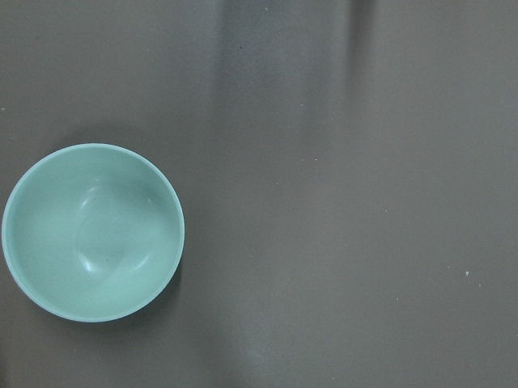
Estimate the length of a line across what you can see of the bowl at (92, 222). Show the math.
Real span: about 13.6 cm
Opposite edges: (93, 144), (93, 321)
Span in pixels = 321 - 144 = 177 px
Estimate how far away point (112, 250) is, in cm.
33.2
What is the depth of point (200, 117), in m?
0.344
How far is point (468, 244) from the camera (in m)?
0.360
